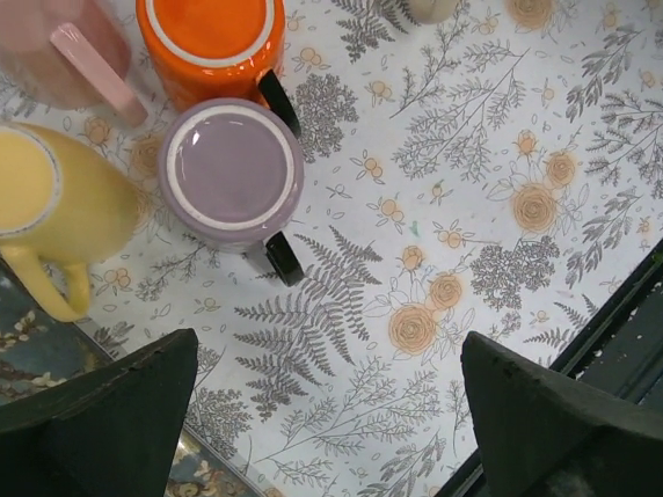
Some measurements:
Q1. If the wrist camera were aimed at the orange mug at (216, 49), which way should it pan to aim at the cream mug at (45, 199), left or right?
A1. Left

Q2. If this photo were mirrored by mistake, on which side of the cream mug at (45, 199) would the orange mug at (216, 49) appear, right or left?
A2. Left

